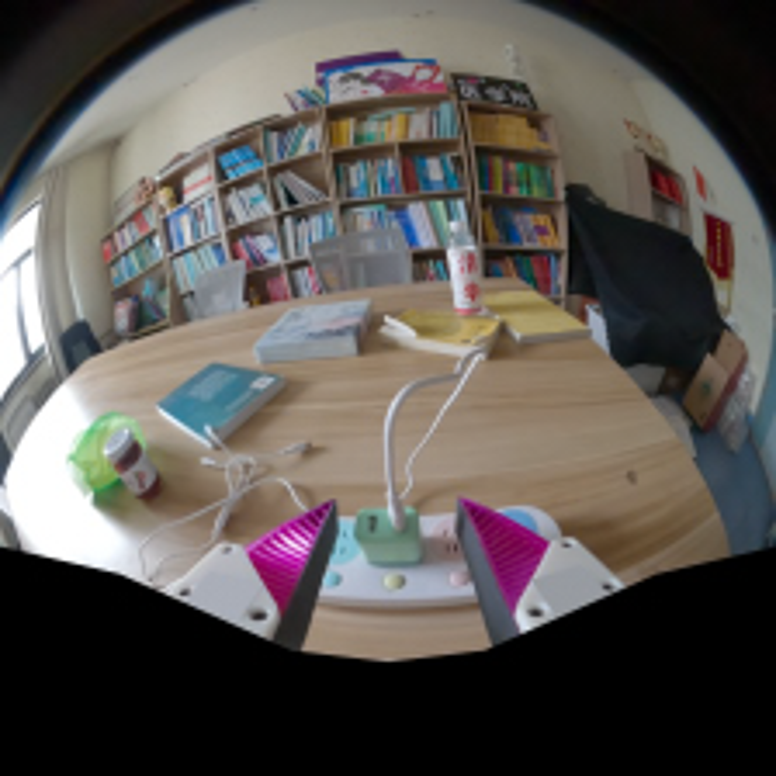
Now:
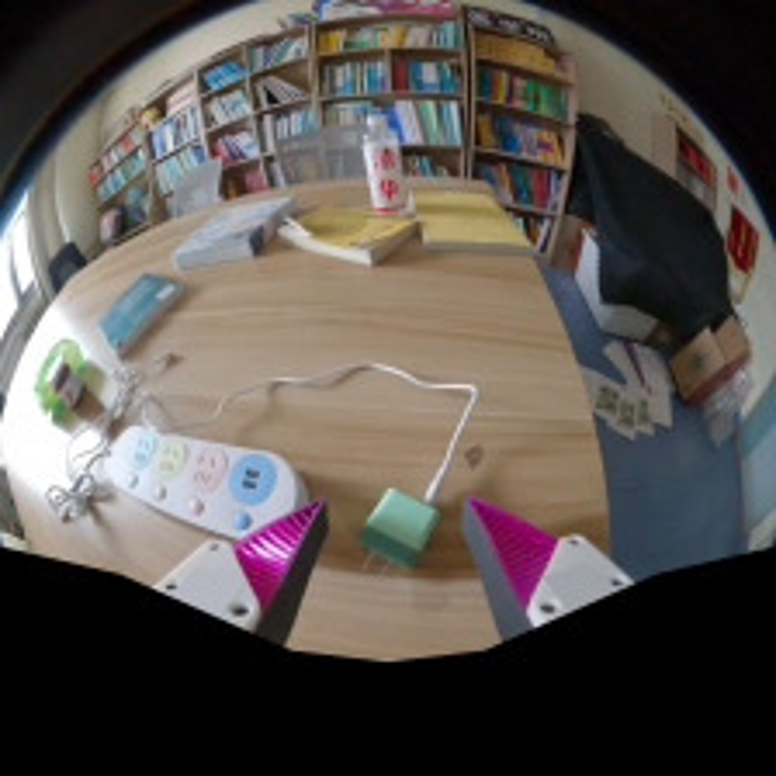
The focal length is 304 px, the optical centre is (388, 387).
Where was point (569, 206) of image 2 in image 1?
[571, 285]
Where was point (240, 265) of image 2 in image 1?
[343, 361]
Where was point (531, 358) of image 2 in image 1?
[629, 408]
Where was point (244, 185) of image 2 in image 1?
[266, 293]
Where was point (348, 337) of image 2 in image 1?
[504, 417]
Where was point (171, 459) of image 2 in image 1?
hidden
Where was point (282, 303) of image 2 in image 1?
[421, 394]
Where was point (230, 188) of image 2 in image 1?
[253, 296]
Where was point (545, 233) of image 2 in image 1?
hidden
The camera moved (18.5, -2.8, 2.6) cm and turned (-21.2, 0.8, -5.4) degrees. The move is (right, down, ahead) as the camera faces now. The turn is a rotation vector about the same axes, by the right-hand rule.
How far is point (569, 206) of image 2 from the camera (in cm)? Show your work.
In image 1: (571, 285)
Lens distortion: too large to triangulate
Depth by eye ≈ 131.5 cm
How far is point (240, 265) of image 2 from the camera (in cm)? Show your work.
In image 1: (343, 361)
Lens distortion: too large to triangulate
Depth by eye ≈ 44.5 cm
